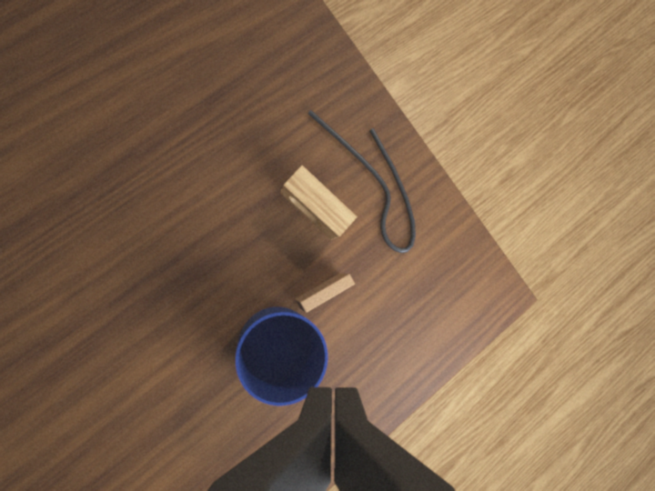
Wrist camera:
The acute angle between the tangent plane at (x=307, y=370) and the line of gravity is 2 deg.
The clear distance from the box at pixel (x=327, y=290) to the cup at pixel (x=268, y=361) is 0.4 centimetres.
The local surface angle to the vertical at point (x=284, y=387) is 1 deg.
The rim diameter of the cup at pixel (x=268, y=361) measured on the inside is 8.2 centimetres.
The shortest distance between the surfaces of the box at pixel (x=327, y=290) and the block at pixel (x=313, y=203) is 4.1 centimetres.
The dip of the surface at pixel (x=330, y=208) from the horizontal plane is 0 deg.
